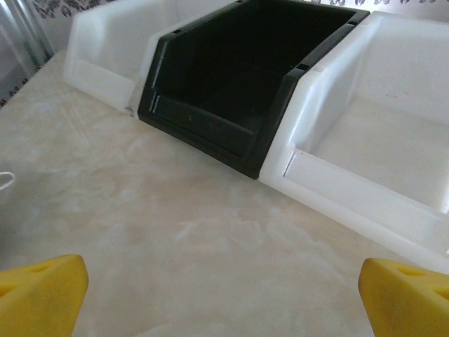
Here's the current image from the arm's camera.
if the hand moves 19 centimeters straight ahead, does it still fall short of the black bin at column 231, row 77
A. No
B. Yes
B
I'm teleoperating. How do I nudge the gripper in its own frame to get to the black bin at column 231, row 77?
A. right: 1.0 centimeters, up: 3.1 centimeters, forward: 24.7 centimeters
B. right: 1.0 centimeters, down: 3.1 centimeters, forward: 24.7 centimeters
A
